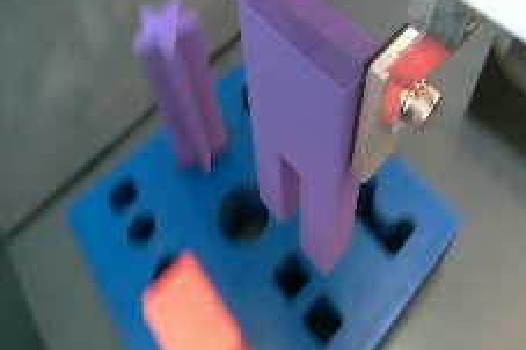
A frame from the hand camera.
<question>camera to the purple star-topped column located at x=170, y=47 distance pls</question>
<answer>Maybe 23 cm.</answer>
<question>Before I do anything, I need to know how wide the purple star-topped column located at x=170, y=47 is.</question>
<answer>About 4 cm across.</answer>
